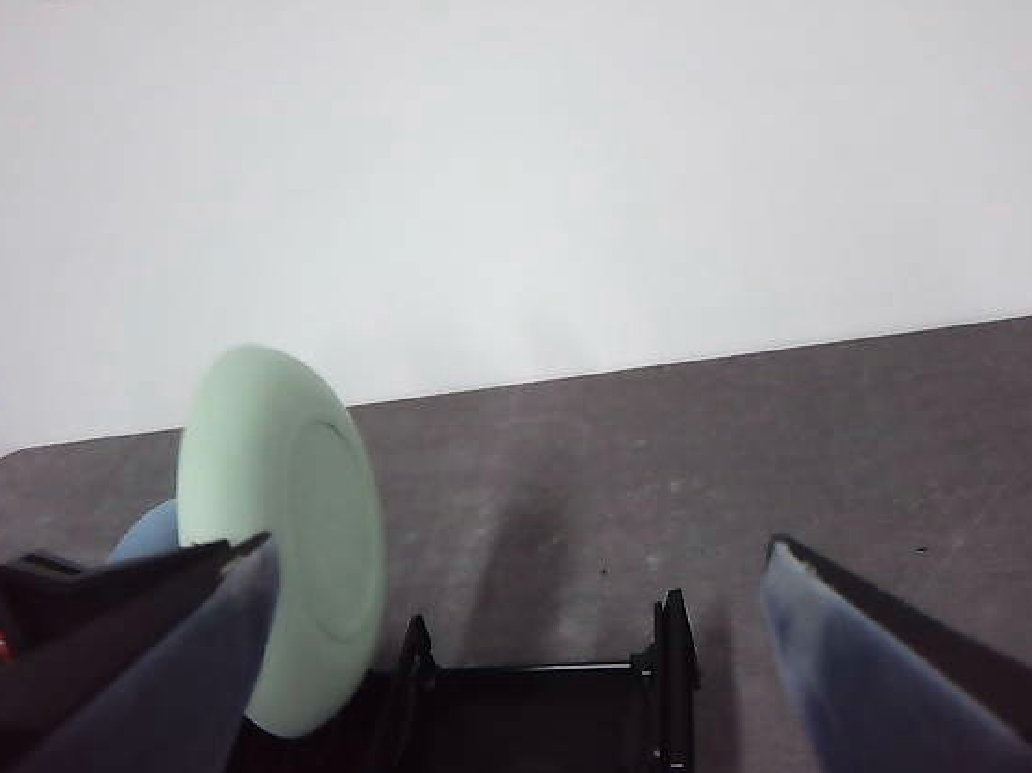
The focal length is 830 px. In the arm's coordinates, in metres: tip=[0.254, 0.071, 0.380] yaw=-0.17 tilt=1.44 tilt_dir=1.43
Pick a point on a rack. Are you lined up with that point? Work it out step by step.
Rack: at (546, 731)
Spot straight below the gripper: below the image
Gap right in the image ~ -0.051 m
Gap up in the image ~ 0.255 m
Image right, in the arm's axes = (cos(yaw), sin(yaw)) = (cos(-0.17), sin(-0.17)) = (0.986, -0.169)
Image up, in the arm's axes = (-sin(yaw), cos(yaw)) = (0.169, 0.986)
Move = gap right * image right + gap up * image up = -0.051 * (0.986, -0.169) + 0.255 * (0.169, 0.986) = (-0.007, 0.260) m
Goal = tip + move = (0.254, 0.071) + (-0.007, 0.260) = (0.247, 0.331) m
Distance to move = sqrt((-0.007)**2 + 0.260**2) = 0.260 m
Lined up (within 0.02 m)? 0.260 >= 0.02, so no
